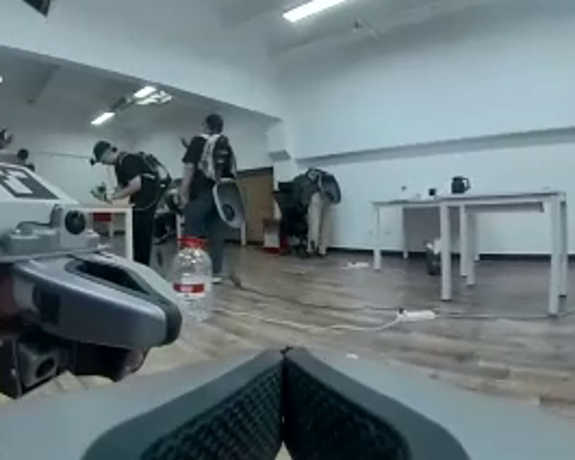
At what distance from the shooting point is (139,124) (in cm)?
526.6

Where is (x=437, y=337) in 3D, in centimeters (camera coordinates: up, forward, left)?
(-64.5, 181.5, -87.1)

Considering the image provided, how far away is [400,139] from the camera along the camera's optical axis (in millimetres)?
4013

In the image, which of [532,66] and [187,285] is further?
[532,66]

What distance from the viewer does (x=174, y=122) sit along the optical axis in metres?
5.001

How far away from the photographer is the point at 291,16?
11.229 feet

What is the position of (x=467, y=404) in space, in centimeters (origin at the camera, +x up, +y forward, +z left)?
(-4.4, 7.2, -4.4)

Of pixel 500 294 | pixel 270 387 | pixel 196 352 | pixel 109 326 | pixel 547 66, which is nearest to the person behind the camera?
pixel 270 387

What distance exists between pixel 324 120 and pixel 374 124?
2.577ft

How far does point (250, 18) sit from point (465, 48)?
2779 millimetres

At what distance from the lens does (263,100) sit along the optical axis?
4678 mm

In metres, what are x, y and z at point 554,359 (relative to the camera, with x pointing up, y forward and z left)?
(-0.662, 1.306, -1.281)

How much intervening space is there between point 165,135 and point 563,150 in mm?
5661

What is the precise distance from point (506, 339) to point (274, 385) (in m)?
2.033

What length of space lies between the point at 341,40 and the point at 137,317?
511.0 cm

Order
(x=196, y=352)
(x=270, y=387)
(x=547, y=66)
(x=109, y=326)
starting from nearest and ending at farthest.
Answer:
(x=270, y=387), (x=109, y=326), (x=196, y=352), (x=547, y=66)

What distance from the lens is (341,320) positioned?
2314mm

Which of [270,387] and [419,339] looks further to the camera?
[419,339]

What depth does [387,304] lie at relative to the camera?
2558 millimetres

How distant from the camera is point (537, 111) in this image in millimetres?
3093

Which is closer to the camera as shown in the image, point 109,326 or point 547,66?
point 109,326

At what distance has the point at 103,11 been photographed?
8.892ft

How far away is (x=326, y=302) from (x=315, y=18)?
11.613 feet
